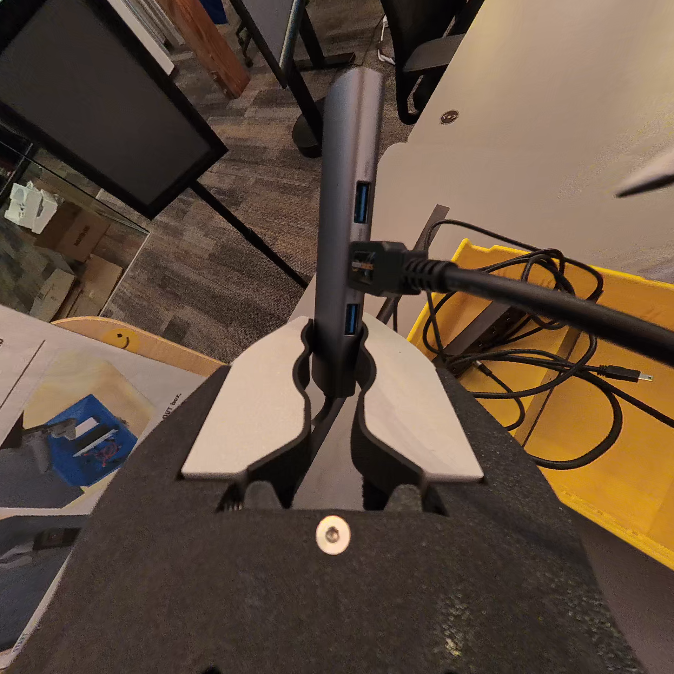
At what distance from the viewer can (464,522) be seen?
55mm

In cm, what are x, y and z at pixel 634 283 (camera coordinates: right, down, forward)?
(27.8, -5.0, 26.4)

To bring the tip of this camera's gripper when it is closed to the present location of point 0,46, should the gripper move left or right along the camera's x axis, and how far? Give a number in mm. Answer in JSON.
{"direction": "left", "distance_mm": 469}

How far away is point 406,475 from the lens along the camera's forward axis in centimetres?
6.5

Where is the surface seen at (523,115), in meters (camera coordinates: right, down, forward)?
(0.323, -0.383, 0.489)

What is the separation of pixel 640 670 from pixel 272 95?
2.835 m

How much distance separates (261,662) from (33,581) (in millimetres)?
347

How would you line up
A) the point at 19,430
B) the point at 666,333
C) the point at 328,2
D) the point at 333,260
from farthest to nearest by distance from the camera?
the point at 328,2, the point at 19,430, the point at 333,260, the point at 666,333

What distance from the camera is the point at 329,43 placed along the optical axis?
79.23 inches

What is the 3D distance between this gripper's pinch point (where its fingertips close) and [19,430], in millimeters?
248

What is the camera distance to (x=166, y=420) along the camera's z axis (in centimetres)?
7.5

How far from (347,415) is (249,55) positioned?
3.336 m

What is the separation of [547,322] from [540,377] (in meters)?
0.067

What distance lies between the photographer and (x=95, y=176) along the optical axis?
0.557 metres

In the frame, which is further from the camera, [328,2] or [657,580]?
[328,2]

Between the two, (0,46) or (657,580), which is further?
(0,46)

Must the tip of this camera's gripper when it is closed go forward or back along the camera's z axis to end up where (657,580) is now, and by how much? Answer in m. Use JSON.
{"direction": "forward", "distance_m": 0.124}

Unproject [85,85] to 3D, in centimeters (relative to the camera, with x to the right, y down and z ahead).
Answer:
(-41.0, -40.9, 46.0)

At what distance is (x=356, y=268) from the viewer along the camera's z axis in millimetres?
98

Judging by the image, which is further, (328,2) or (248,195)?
(328,2)

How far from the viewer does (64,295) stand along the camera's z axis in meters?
2.412

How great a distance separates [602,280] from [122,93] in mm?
755

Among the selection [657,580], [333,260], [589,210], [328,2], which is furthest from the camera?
[328,2]

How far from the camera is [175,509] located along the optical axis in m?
0.056

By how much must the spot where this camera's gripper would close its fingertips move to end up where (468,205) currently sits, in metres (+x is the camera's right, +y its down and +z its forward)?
(0.215, -0.205, 0.316)

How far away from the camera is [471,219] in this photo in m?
0.450

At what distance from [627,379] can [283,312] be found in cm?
134.2
